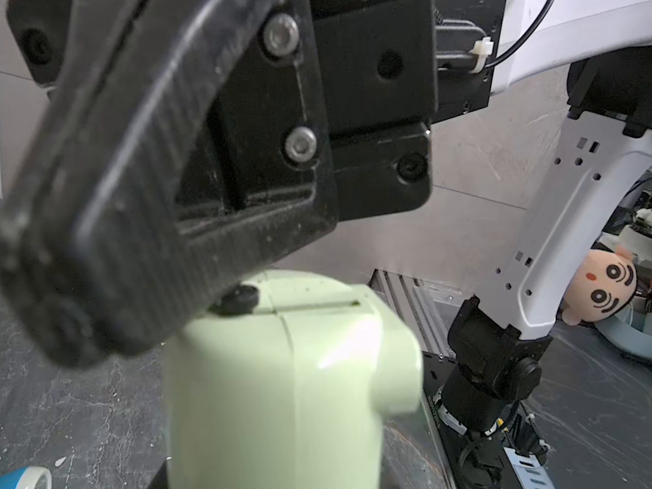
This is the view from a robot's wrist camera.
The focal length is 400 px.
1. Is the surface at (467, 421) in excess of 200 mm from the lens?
yes
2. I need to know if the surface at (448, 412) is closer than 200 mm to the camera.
no
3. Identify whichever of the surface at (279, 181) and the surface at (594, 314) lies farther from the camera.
the surface at (594, 314)
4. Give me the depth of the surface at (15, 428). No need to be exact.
321 mm
